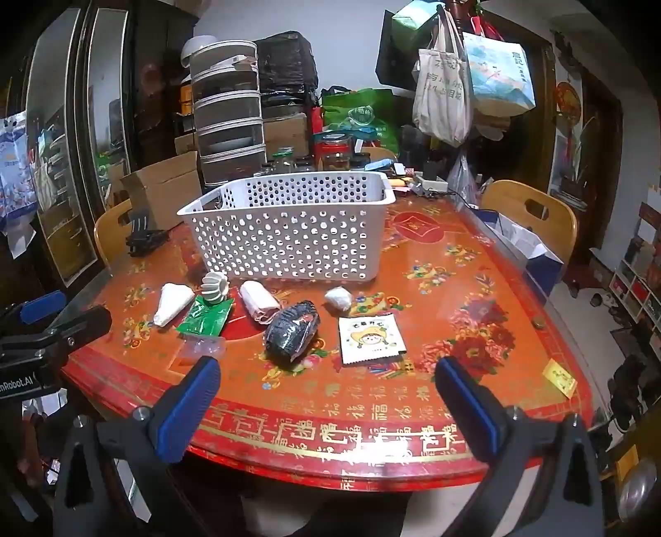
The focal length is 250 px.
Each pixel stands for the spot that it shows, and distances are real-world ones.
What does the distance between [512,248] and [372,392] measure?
51.4 cm

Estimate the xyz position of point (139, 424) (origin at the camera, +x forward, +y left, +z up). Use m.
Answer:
(0.056, 0.061, -0.046)

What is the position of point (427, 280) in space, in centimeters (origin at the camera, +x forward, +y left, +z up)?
(36.0, -15.0, 0.5)

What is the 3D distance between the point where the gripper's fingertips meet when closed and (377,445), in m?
0.116

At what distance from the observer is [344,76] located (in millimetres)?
1163

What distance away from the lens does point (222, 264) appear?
0.361 metres

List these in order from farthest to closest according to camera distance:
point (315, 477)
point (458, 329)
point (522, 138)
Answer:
point (522, 138), point (458, 329), point (315, 477)

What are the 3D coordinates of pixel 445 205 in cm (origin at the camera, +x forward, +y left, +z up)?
(65.6, -34.3, 22.8)

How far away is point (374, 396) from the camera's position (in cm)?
21.8

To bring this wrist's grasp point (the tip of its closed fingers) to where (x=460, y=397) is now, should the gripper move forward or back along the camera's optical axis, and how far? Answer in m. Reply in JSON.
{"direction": "back", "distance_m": 0.050}

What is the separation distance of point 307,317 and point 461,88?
38.13 inches

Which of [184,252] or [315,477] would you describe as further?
[184,252]

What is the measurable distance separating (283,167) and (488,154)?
0.895m

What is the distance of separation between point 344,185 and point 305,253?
0.205 m

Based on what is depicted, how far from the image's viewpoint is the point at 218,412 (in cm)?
20.7

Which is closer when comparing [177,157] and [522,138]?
[177,157]

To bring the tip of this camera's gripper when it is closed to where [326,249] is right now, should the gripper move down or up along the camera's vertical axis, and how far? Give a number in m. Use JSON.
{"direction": "up", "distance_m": 0.080}

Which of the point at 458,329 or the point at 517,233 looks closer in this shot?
the point at 458,329

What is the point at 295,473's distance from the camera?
162 millimetres

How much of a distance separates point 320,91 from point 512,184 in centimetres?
121.8

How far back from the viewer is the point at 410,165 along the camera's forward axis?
1186mm

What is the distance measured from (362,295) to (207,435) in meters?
0.257

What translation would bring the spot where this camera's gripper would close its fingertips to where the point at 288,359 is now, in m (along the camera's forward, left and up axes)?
(0.111, 0.039, -0.038)

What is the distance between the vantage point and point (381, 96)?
996 millimetres

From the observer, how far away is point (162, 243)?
21.41 inches

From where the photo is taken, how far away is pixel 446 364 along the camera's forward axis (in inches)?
3.79

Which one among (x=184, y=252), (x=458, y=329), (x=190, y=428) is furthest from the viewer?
(x=184, y=252)
